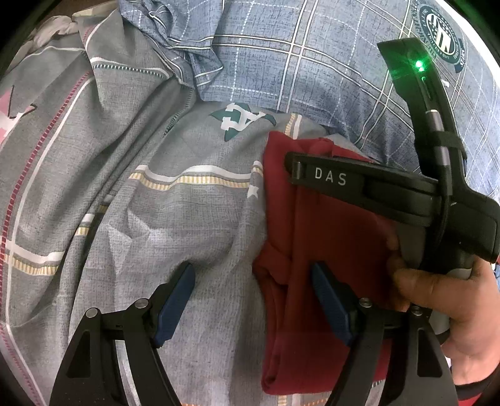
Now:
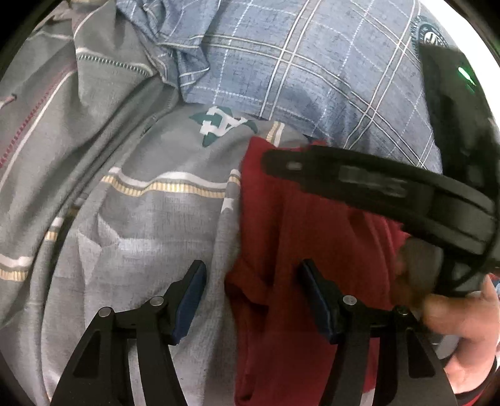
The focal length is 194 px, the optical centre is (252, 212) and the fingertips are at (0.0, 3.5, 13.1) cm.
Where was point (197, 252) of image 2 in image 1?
[225, 239]
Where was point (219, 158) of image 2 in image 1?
[241, 151]
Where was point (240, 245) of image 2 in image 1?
[266, 231]
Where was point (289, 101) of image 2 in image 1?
[304, 93]
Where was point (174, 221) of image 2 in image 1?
[202, 211]
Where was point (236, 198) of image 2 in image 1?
[260, 187]
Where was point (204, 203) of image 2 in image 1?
[230, 193]
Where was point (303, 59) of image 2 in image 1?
[313, 51]
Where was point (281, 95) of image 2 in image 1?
[295, 88]
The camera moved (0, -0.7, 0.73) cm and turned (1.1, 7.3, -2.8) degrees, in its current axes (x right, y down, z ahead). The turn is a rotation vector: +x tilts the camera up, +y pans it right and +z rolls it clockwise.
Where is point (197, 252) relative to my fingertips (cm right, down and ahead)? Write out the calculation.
Match in image 1: (225, 239)
Lens distortion: too large to triangulate
Depth by eye ≈ 12.4 cm
Right of the camera ≈ -3.6 cm
Down from the camera ≈ 2.7 cm
From the fingertips = (right, down, depth) - fingertips = (-3.6, 2.7, 12.4) - (0.0, 3.5, 13.1) = (-3.6, -0.8, -0.7) cm
Would the fingertips close on that exact spot? maybe
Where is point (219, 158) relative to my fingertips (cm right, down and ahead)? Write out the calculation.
Match in image 1: (241, 151)
Lens distortion: small
With the camera's turn undone = (241, 151) rotated by (-1.1, -7.3, 2.8) degrees = (219, 153)
Disparity in y = 153 - 158 = -5 px, too small to triangulate
Depth by eye ≈ 17.0 cm
Right of the camera ≈ -3.0 cm
Down from the camera ≈ -5.0 cm
From the fingertips = (right, down, depth) - fingertips = (-3.0, -5.0, 17.0) - (0.0, 3.5, 13.1) = (-3.0, -8.5, 3.9) cm
Would the fingertips close on that exact spot? no
